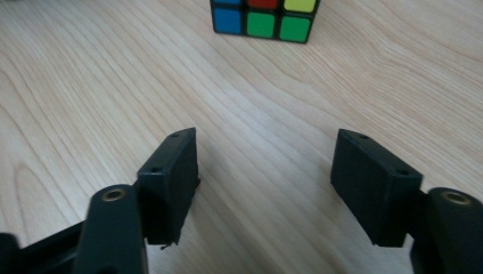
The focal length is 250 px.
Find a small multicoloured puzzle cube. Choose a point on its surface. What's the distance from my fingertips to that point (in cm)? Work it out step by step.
Where the fingertips would meet: at (260, 151), depth ≈ 11.2 cm
Small multicoloured puzzle cube: at (269, 19), depth ≈ 13.2 cm
Forward = object depth - fingertip depth = 13.2 - 11.2 = 2.0 cm
Right of the fingertips ≈ 0.6 cm
Down from the fingertips ≈ -6.9 cm
Total distance = √(forward² + right² + down²) = √(2.0² + 0.6² + (-6.9)²) = 7.2 cm
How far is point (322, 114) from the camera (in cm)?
12.1
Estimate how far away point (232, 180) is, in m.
0.106
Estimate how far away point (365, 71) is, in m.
0.133
